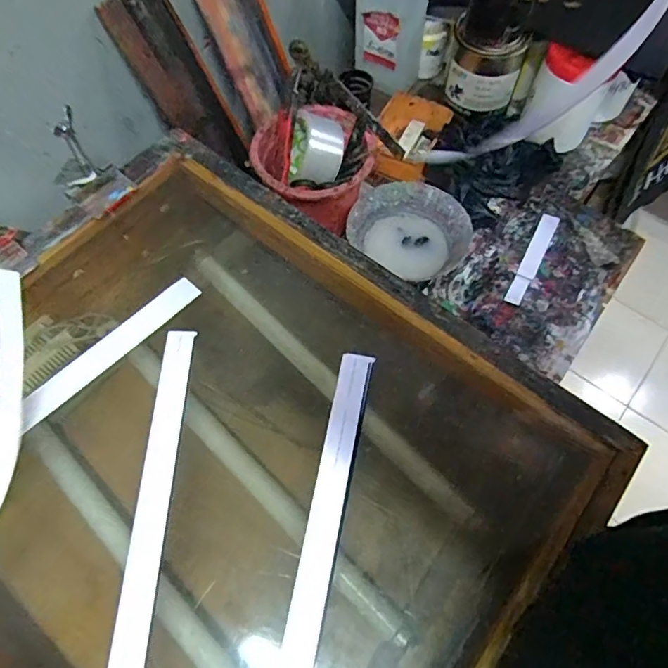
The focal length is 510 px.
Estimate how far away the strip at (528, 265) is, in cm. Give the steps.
Edge pixels: (553, 215), (511, 304)
Real span: about 13.5 cm
Span in pixels = sqrt((553 - 511)^2 + (304 - 215)^2) = 98 px
Distance = focal length * real span / span in pixels = 510 * 13.5 / 98 = 70.3 cm
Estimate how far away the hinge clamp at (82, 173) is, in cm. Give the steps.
Edge pixels: (54, 126), (119, 205)
Real span: about 10.5 cm
Span in pixels = sqrt((119 - 54)^2 + (205 - 126)^2) = 102 px
Distance = focal length * real span / span in pixels = 510 * 10.5 / 102 = 52.5 cm
